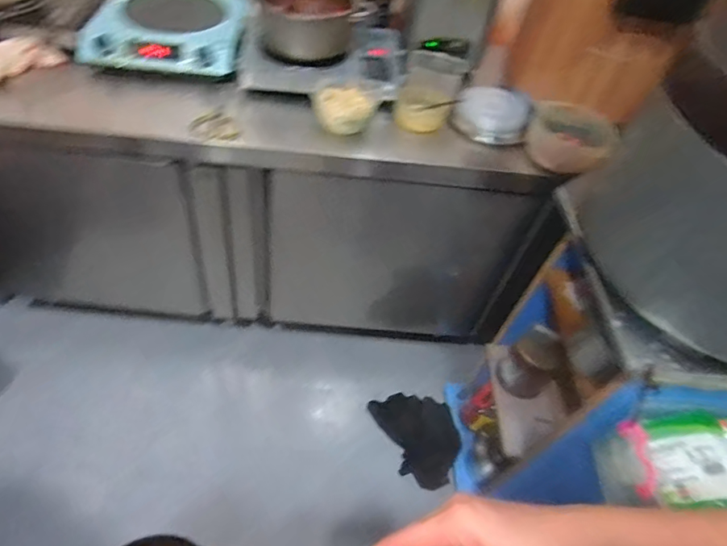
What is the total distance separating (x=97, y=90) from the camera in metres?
1.147

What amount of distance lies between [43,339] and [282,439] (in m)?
0.836

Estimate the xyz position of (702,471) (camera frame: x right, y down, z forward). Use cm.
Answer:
(51.0, 30.3, 74.9)

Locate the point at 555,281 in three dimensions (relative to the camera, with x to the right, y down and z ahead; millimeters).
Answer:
(417, 22, 1074)

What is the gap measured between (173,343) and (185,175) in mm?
702

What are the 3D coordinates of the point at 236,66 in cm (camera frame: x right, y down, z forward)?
(-31.3, -49.9, 114.3)

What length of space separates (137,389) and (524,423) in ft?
3.789

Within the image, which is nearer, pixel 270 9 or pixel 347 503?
pixel 270 9

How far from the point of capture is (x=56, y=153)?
1.295 metres

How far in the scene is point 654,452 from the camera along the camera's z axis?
76.7 cm

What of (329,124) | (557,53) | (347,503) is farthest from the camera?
(347,503)

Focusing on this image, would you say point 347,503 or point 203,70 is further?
point 347,503

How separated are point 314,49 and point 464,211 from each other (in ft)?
1.964

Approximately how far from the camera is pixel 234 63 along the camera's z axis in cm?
113.0

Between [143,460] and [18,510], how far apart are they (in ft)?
1.083

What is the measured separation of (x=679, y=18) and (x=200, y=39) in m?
1.004

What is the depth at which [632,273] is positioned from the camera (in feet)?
3.168

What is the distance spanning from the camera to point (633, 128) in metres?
0.861

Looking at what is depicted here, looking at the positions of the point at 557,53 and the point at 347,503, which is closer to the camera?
the point at 557,53

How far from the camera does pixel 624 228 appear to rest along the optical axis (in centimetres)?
92.3

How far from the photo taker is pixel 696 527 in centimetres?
32.5

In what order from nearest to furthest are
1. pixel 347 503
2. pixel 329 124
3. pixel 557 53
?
pixel 329 124 → pixel 557 53 → pixel 347 503

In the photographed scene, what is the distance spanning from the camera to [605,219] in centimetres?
93.9
